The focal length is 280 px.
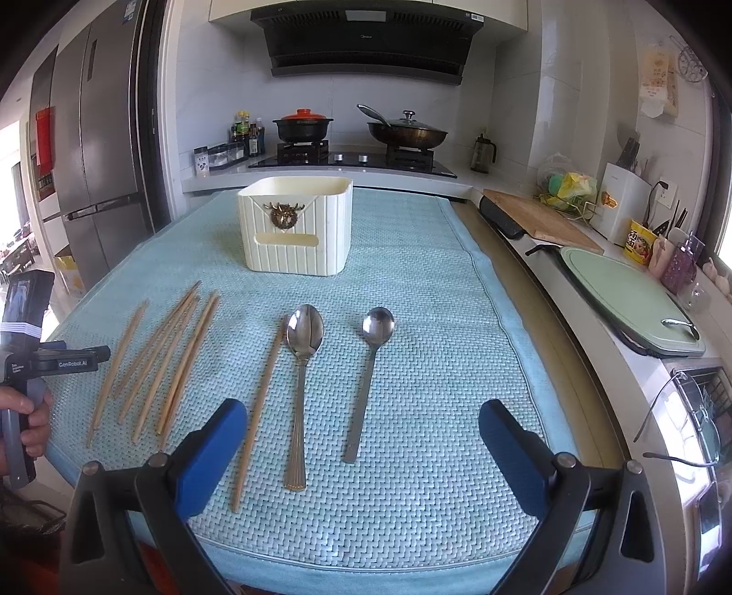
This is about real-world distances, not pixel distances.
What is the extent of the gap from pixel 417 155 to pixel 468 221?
0.453 metres

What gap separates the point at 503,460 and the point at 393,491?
0.444ft

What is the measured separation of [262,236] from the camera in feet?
1.261

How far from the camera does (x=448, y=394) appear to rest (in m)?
0.265

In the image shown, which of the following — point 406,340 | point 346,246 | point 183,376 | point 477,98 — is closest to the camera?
point 183,376

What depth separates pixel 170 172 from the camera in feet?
2.393

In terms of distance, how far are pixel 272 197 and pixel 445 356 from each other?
0.299 m

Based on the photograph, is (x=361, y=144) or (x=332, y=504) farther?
(x=361, y=144)

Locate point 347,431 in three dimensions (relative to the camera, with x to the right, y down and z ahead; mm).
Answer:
(-12, 99, 230)

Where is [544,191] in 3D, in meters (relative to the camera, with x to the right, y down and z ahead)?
(0.636, -0.437, 0.754)

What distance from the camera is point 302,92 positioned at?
104.2cm

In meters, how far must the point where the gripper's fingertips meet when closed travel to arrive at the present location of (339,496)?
0.114

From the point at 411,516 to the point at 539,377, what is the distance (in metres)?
0.220

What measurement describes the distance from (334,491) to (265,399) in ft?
0.361

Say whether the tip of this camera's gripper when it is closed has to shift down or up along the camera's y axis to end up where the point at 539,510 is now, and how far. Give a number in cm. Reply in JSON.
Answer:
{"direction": "down", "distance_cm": 2.0}

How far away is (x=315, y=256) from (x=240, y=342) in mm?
168

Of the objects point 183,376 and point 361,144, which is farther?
point 361,144

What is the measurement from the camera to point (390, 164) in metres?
0.942

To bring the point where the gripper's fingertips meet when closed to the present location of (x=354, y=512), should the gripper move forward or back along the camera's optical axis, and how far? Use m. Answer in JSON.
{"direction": "forward", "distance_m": 0.043}

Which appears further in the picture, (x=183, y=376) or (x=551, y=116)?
(x=551, y=116)

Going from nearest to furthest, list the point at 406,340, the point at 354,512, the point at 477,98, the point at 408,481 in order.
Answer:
1. the point at 354,512
2. the point at 408,481
3. the point at 406,340
4. the point at 477,98

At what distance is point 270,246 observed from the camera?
39.2 centimetres

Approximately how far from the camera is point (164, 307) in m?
0.343

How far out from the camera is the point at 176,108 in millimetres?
626

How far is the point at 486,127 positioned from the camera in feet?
3.543

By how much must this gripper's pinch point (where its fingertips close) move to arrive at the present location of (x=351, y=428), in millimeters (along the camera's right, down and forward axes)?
(-10, 60, 103)

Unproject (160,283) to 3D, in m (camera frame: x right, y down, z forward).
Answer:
(-0.344, -0.056, 0.389)
